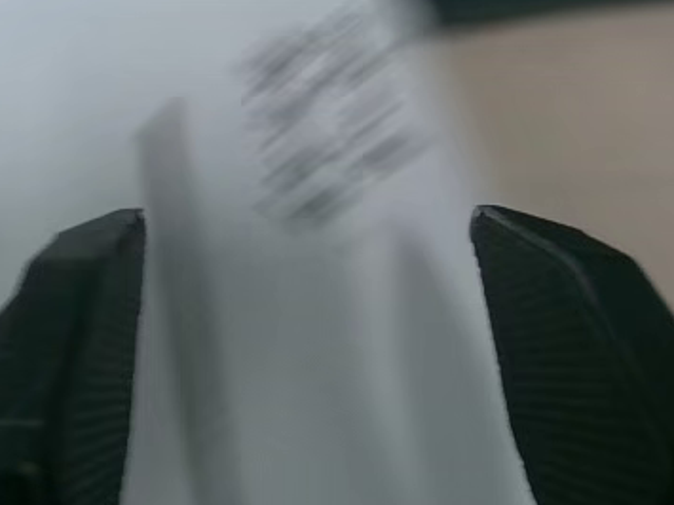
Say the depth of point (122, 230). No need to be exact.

Looks like 84 mm.

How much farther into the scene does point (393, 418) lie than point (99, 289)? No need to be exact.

46 mm behind.

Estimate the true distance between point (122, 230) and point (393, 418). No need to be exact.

Around 55 mm.

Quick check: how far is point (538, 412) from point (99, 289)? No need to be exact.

Approximately 49 mm.

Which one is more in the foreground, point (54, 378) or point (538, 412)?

Going with point (54, 378).

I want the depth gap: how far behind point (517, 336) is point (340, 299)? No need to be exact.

Point (340, 299) sits 32 mm further back.

